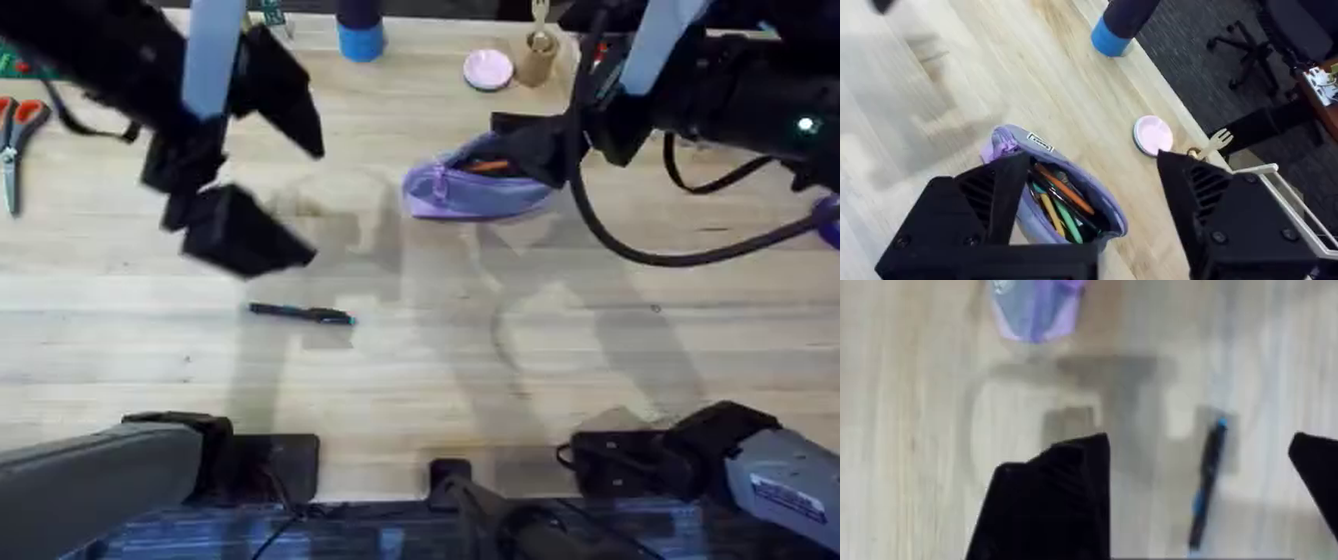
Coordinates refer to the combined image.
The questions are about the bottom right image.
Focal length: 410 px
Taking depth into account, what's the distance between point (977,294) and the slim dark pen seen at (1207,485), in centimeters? 29
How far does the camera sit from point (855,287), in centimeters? 40
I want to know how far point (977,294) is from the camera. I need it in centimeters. 40
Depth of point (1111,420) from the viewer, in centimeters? 40
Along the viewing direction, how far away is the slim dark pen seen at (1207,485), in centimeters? 40
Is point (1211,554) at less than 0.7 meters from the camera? Yep.
